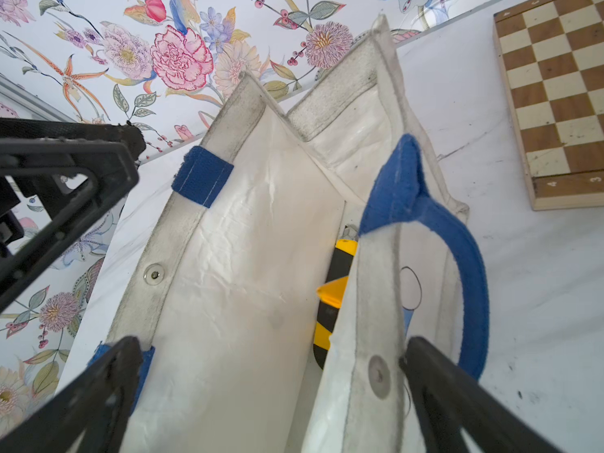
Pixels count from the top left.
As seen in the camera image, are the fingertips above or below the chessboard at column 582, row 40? below
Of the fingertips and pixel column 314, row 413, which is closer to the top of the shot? the fingertips
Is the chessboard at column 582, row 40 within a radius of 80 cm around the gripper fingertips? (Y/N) Y
